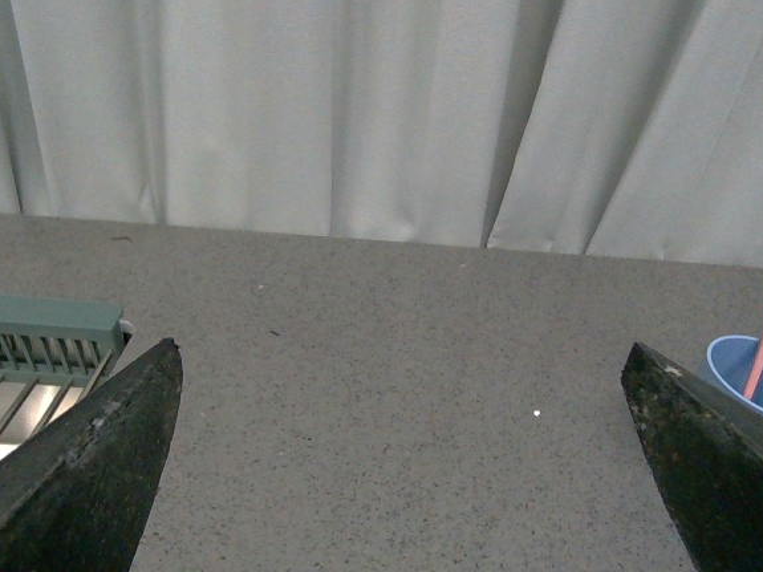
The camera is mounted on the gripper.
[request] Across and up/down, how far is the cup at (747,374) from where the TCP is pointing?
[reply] Right 29.3 centimetres and down 20.3 centimetres
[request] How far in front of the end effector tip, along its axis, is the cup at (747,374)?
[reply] Approx. 22.3 centimetres
